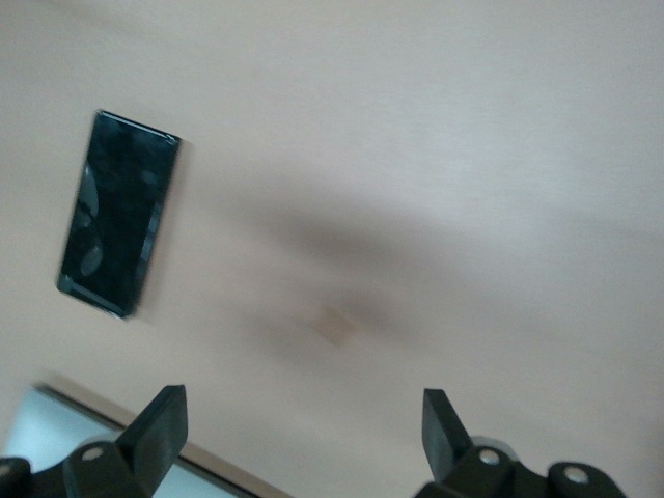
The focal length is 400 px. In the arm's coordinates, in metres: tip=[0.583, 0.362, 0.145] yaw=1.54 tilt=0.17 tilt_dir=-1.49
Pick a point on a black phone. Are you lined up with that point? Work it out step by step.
Black phone: at (130, 160)
Spot straight below the gripper: (351, 301)
Gap right in the image: about -0.176 m
Gap up in the image: about 0.113 m
Image right, in the arm's axes = (cos(yaw), sin(yaw)) = (cos(1.54), sin(1.54)) = (0.031, 1.000)
Image up, in the arm's axes = (-sin(yaw), cos(yaw)) = (-1.000, 0.031)
Move = gap right * image right + gap up * image up = -0.176 * (0.031, 1.000) + 0.113 * (-1.000, 0.031) = (-0.118, -0.172) m
Target = tip + move = (0.583, 0.362) + (-0.118, -0.172) = (0.465, 0.190) m
Length of the move = sqrt((-0.118)^2 + (-0.172)^2) = 0.209 m
Lined up (within 0.02 m)? 0.209 >= 0.02, so no
